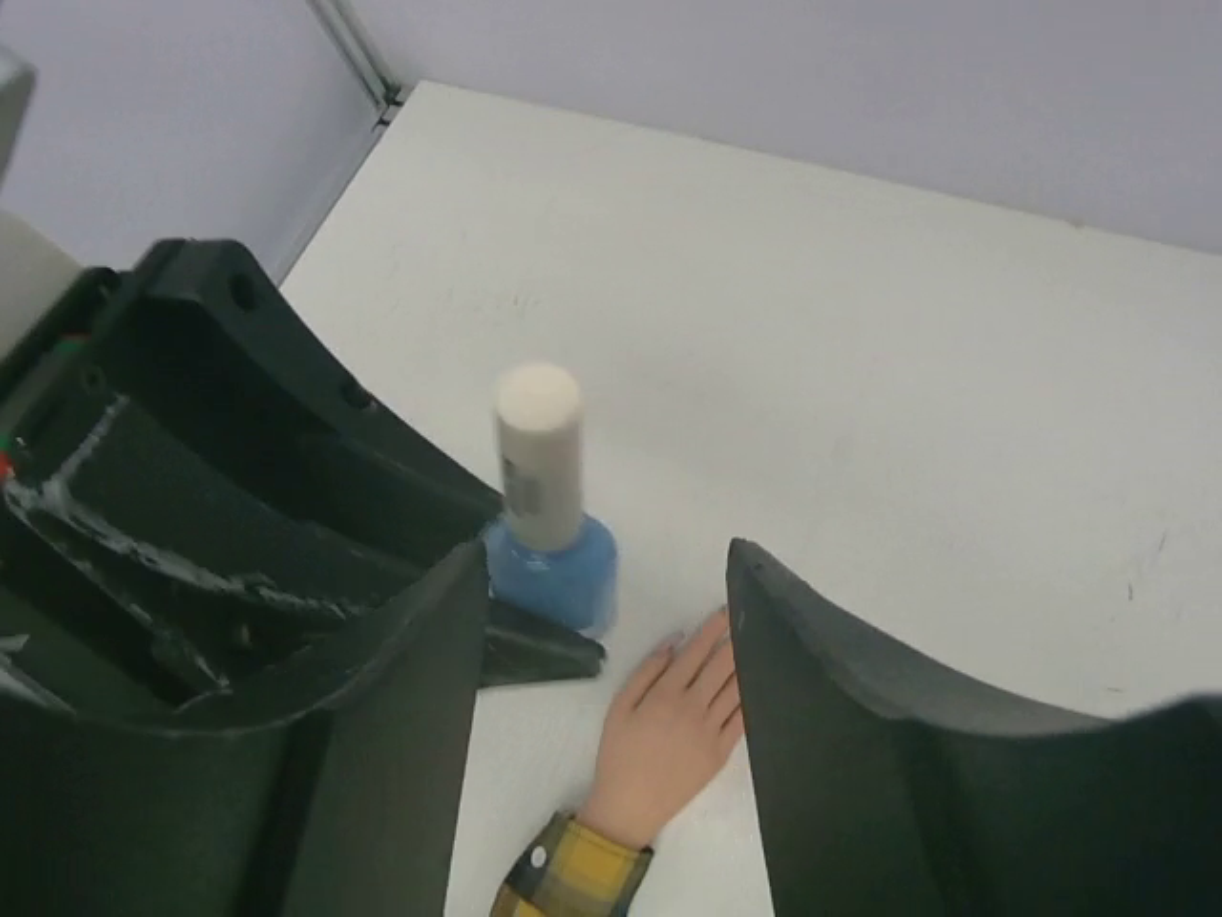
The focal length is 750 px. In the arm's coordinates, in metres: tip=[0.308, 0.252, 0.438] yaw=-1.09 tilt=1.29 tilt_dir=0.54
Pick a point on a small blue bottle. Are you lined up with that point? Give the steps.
Small blue bottle: at (554, 558)
Where the gripper would land if lowered vertically: (617, 569)
Gap right in the picture ≈ -0.012 m
Gap up in the picture ≈ 0.001 m
Picture right, in the arm's axes = (cos(yaw), sin(yaw)) = (cos(-1.09), sin(-1.09)) = (0.462, -0.887)
Picture up, in the arm's axes = (-sin(yaw), cos(yaw)) = (0.887, 0.462)
Move = gap right · picture right + gap up · picture up = -0.012 · (0.462, -0.887) + 0.001 · (0.887, 0.462) = (-0.005, 0.011) m
Target = tip + move = (0.308, 0.252) + (-0.005, 0.011) = (0.303, 0.263) m
Length of the move = √((-0.005)² + 0.011²) = 0.012 m
Lined up (within 0.02 m)? 0.012 < 0.02, so yes
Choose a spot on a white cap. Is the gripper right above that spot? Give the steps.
White cap: at (537, 392)
Where the gripper would land if lowered vertically: (617, 569)
Gap right in the picture ≈ -0.003 m
Gap up in the picture ≈ 0.018 m
Picture right, in the arm's axes = (cos(yaw), sin(yaw)) = (cos(-1.09), sin(-1.09)) = (0.462, -0.887)
Picture up, in the arm's axes = (-sin(yaw), cos(yaw)) = (0.887, 0.462)
Move = gap right · picture right + gap up · picture up = -0.003 · (0.462, -0.887) + 0.018 · (0.887, 0.462) = (0.015, 0.011) m
Target = tip + move = (0.308, 0.252) + (0.015, 0.011) = (0.323, 0.263) m
Length of the move = √(0.015² + 0.011²) = 0.019 m
Lined up (within 0.02 m)? 0.019 < 0.02, so yes
